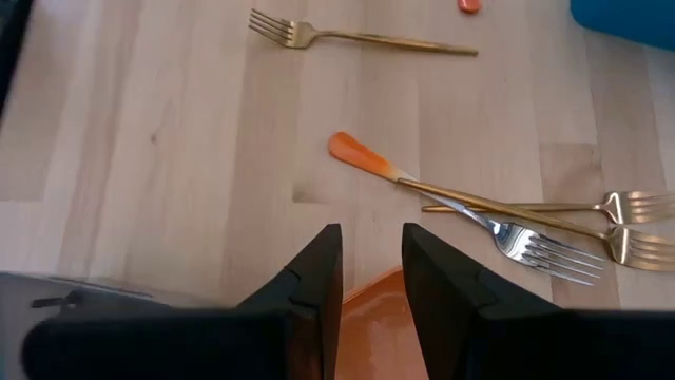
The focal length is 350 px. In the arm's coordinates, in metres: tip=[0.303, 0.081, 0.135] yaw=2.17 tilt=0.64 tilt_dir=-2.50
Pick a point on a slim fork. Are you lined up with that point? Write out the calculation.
Slim fork: at (631, 207)
Where the gripper would land if lowered vertically: (356, 270)
Error right in the picture ≈ 0.204 m
Error up in the picture ≈ 0.046 m
Picture right, in the arm's axes = (cos(yaw), sin(yaw)) = (cos(2.17), sin(2.17)) = (-0.564, 0.826)
Picture up, in the arm's axes = (-sin(yaw), cos(yaw)) = (-0.826, -0.564)
Move = error right × picture right + error up × picture up = 0.204 × (-0.564, 0.826) + 0.046 × (-0.826, -0.564) = (-0.153, 0.143) m
Target = tip + move = (0.303, 0.081) + (-0.153, 0.143) = (0.150, 0.224) m
Length of the move = √((-0.153)² + 0.143²) = 0.209 m
Lined up (within 0.02 m)? 0.209 ≥ 0.02, so no
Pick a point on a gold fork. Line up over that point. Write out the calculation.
Gold fork: at (293, 35)
Where the gripper would land if lowered vertically: (356, 270)
Error right in the picture ≈ -0.051 m
Error up in the picture ≈ 0.188 m
Picture right, in the arm's axes = (cos(yaw), sin(yaw)) = (cos(2.17), sin(2.17)) = (-0.564, 0.826)
Picture up, in the arm's axes = (-sin(yaw), cos(yaw)) = (-0.826, -0.564)
Move = error right × picture right + error up × picture up = -0.051 × (-0.564, 0.826) + 0.188 × (-0.826, -0.564) = (-0.127, -0.148) m
Target = tip + move = (0.303, 0.081) + (-0.127, -0.148) = (0.176, -0.067) m
Length of the move = √((-0.127)² + (-0.148)²) = 0.195 m
Lined up before moving (within 0.02 m)? 0.195 ≥ 0.02, so no
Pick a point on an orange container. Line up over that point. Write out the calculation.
Orange container: at (378, 347)
Where the gripper would land if lowered vertically: (356, 270)
Error right in the picture ≈ 0.014 m
Error up in the picture ≈ -0.051 m
Picture right, in the arm's axes = (cos(yaw), sin(yaw)) = (cos(2.17), sin(2.17)) = (-0.564, 0.826)
Picture up, in the arm's axes = (-sin(yaw), cos(yaw)) = (-0.826, -0.564)
Move = error right × picture right + error up × picture up = 0.014 × (-0.564, 0.826) + (-0.051) × (-0.826, -0.564) = (0.034, 0.040) m
Target = tip + move = (0.303, 0.081) + (0.034, 0.040) = (0.337, 0.121) m
Length of the move = √(0.034² + 0.040²) = 0.052 m
Lined up before moving (within 0.02 m)? 0.052 ≥ 0.02, so no
